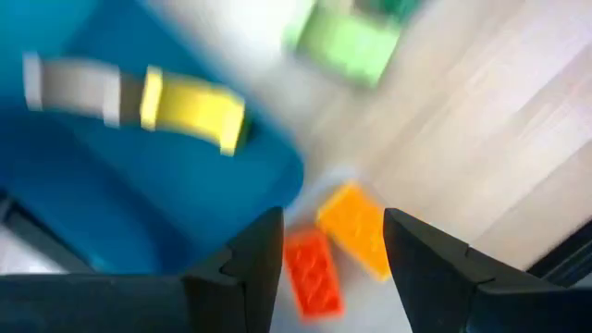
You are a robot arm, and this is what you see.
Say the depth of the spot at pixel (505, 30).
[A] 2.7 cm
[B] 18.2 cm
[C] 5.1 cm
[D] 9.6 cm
[B] 18.2 cm

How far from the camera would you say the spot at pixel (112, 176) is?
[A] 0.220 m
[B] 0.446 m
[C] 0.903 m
[A] 0.220 m

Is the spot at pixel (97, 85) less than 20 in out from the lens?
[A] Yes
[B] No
[A] Yes

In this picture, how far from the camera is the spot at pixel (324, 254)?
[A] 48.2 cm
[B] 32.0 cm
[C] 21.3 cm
[C] 21.3 cm

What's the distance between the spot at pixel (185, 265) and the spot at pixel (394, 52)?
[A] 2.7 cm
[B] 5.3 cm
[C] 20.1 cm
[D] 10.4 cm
[C] 20.1 cm

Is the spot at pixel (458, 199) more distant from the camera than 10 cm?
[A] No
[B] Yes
[B] Yes

